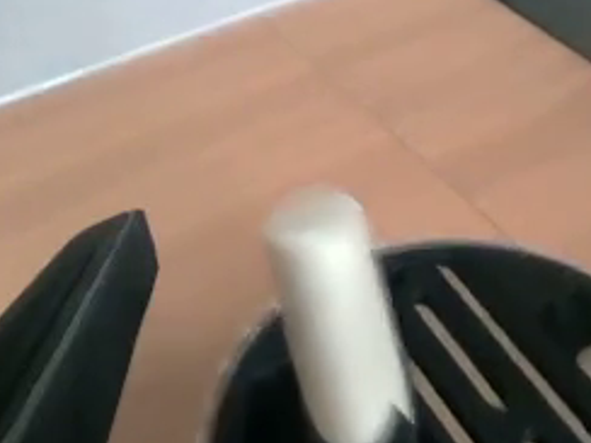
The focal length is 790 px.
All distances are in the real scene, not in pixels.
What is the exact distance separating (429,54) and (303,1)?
139 millimetres

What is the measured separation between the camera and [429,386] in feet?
0.701

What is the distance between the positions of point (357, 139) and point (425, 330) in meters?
0.392

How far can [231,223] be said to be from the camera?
0.539 metres

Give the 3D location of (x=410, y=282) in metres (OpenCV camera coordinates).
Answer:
(0.035, 0.018, 0.236)

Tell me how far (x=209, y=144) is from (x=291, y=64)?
0.123 m

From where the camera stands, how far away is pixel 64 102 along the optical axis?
2.110 ft

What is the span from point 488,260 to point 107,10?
1.664ft

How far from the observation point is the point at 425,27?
719mm

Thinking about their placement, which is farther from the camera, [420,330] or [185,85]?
[185,85]

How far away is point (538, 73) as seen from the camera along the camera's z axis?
0.664 metres

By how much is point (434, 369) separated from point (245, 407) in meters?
0.052

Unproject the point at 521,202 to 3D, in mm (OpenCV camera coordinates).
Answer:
(161, -14, 554)

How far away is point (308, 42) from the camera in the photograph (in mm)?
702

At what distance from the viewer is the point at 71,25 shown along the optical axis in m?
0.655

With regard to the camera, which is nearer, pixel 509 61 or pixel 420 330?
pixel 420 330

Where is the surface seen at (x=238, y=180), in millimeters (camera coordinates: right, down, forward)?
(-39, -29, 570)

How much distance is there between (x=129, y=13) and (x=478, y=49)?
0.295 meters

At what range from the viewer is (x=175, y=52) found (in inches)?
27.03

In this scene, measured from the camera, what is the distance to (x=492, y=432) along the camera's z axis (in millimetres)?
199
